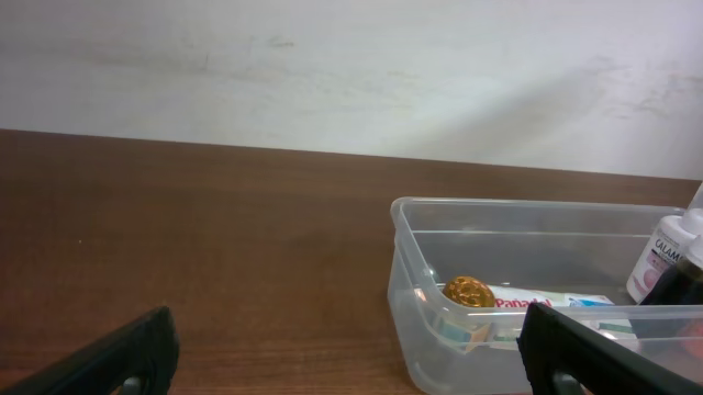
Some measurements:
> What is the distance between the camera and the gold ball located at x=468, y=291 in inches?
11.1
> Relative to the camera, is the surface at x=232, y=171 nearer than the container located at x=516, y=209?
No
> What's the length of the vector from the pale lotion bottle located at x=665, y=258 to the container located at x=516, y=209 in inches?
5.6
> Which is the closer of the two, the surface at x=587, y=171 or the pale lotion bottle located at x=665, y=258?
pale lotion bottle located at x=665, y=258
